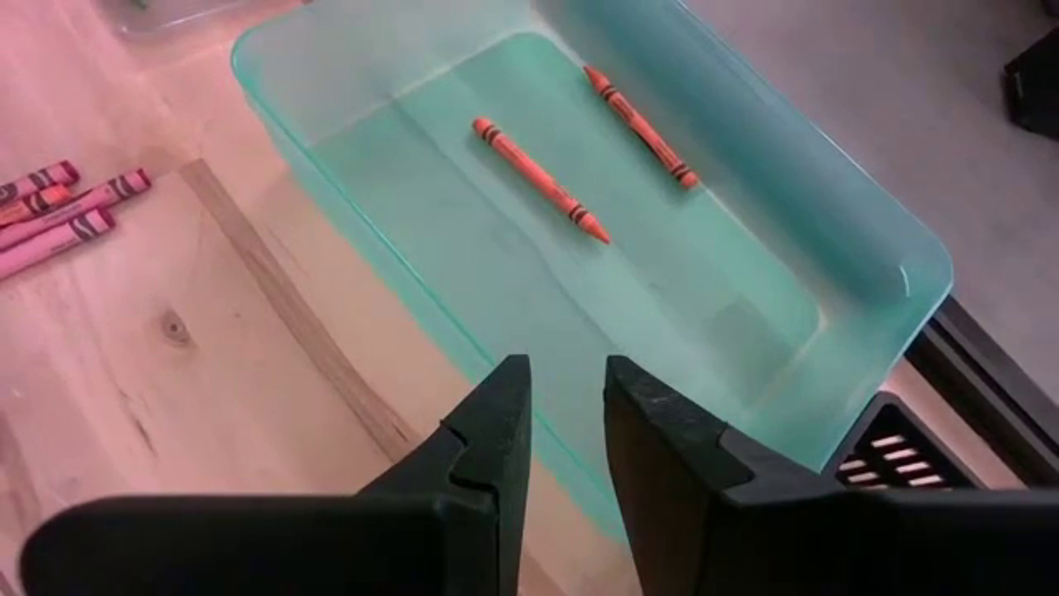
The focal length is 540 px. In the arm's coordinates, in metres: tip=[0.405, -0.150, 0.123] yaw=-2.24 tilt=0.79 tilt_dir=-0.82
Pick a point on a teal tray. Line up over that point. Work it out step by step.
Teal tray: pixel (861, 217)
Going straight down, the gripper lands at: (505, 459)
Error right in the image ~ 0.157 m
Error up in the image ~ 0.104 m
Image right, in the arm's axes = (cos(yaw), sin(yaw)) = (cos(-2.24), sin(-2.24)) = (-0.620, -0.784)
Image up, in the arm's axes = (-sin(yaw), cos(yaw)) = (0.784, -0.620)
Move = error right * image right + error up * image up = 0.157 * (-0.620, -0.784) + 0.104 * (0.784, -0.620) = (-0.016, -0.188) m
Target = tip + move = (0.405, -0.150) + (-0.016, -0.188) = (0.389, -0.338) m
Length of the move = sqrt((-0.016)**2 + (-0.188)**2) = 0.189 m
Lined up to begin with (within 0.02 m)? 0.189 >= 0.02, so no
